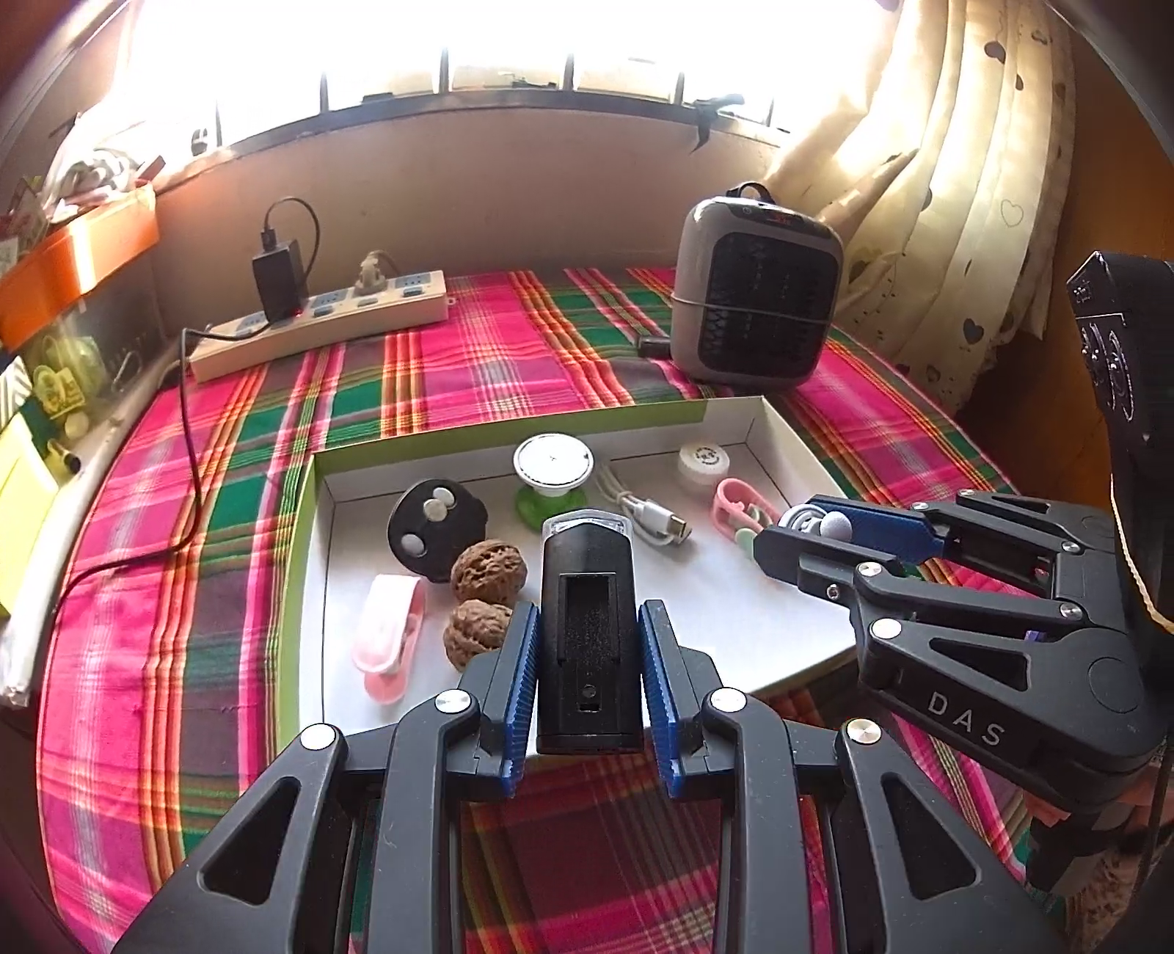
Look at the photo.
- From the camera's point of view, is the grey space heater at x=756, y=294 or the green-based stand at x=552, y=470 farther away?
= grey space heater
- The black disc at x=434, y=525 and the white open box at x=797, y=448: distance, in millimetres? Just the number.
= 181
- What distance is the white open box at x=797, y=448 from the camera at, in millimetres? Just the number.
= 217
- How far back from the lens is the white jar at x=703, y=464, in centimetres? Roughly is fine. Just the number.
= 22
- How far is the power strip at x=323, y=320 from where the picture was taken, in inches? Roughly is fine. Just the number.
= 12
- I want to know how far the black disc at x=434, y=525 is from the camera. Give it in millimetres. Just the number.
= 180
